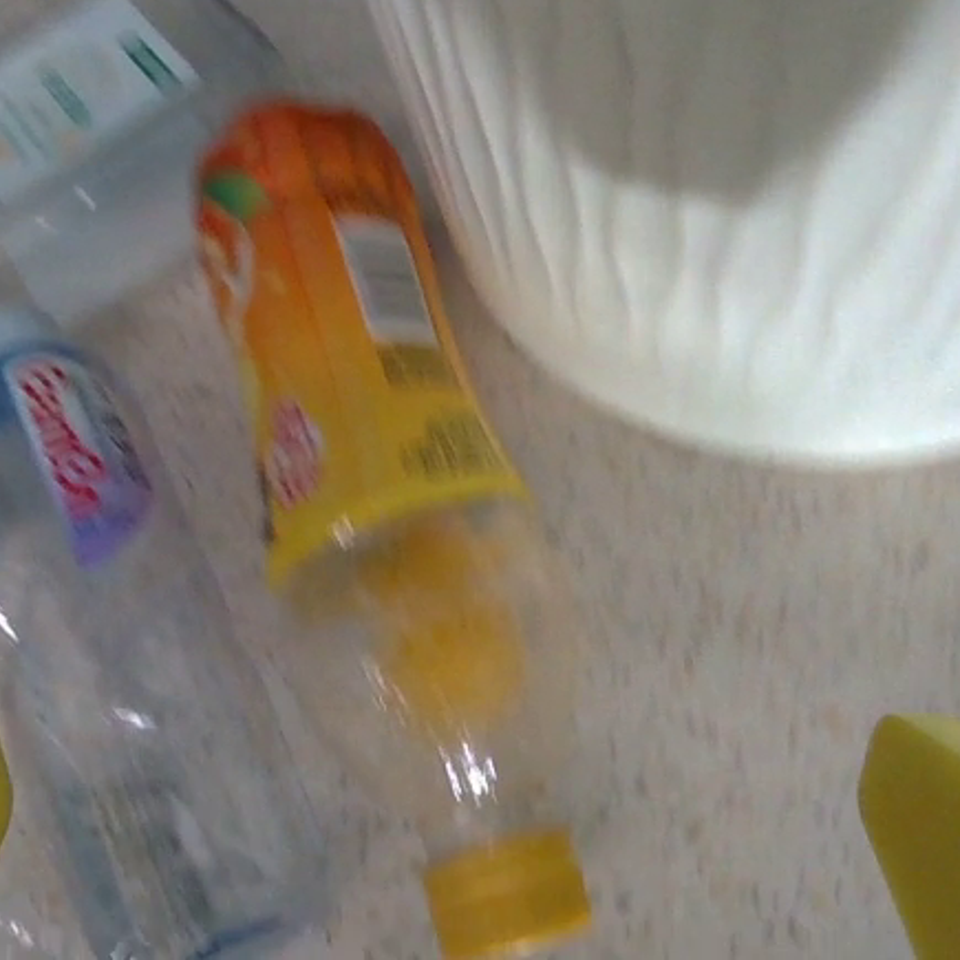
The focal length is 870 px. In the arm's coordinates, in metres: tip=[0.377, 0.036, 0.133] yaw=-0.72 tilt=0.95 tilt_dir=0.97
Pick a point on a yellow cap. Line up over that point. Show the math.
Yellow cap: pixel (506, 892)
Going straight down, the gripper lands at: (520, 825)
Gap right in the image ~ 0.000 m
Gap up in the image ~ -0.013 m
Image right, in the arm's axes = (cos(yaw), sin(yaw)) = (cos(-0.72), sin(-0.72)) = (0.752, -0.659)
Image up, in the arm's axes = (-sin(yaw), cos(yaw)) = (0.659, 0.752)
Move = gap right * image right + gap up * image up = 0.000 * (0.752, -0.659) + (-0.013) * (0.659, 0.752) = (-0.009, -0.010) m
Goal = tip + move = (0.377, 0.036) + (-0.009, -0.010) = (0.368, 0.026) m
Length of the move = sqrt((-0.009)**2 + (-0.010)**2) = 0.013 m
Lined up to begin with (within 0.02 m)? 0.013 < 0.02, so yes
